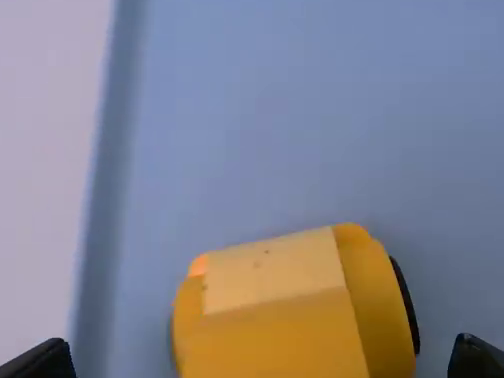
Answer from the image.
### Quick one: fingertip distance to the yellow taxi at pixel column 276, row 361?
1.9 centimeters

